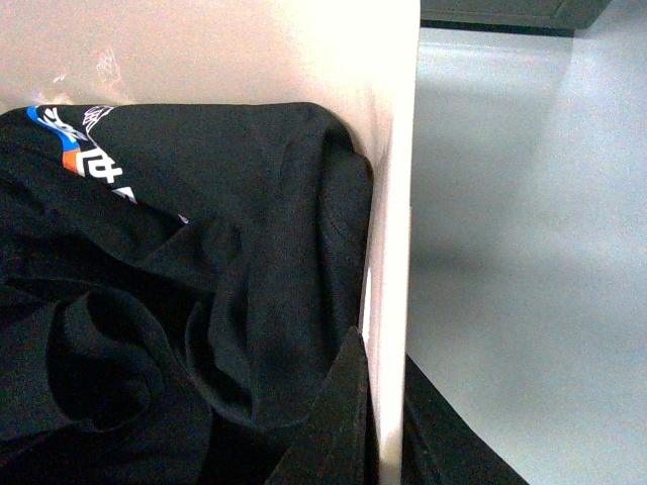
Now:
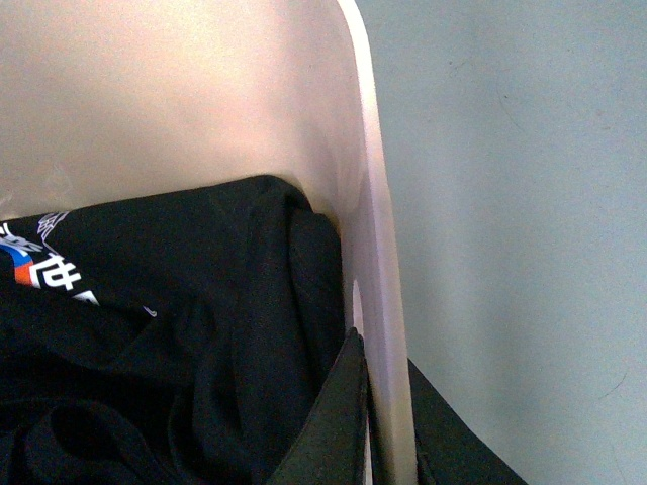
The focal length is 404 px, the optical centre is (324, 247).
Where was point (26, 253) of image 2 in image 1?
[75, 139]
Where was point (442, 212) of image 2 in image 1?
[476, 134]
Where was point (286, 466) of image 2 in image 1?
on the gripper
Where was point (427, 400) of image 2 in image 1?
on the gripper
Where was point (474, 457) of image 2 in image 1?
on the gripper
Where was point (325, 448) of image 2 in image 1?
on the gripper
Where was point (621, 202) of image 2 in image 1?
out of view
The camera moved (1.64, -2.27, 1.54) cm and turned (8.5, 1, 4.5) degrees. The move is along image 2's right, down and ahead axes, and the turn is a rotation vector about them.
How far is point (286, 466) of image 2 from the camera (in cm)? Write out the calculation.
Same point in image 1: it moves with the camera, so can't triangulate
Depth by eye ~ 6.2 cm
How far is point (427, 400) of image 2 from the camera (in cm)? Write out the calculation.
Same point in image 1: it moves with the camera, so can't triangulate
Depth by eye ~ 7.3 cm
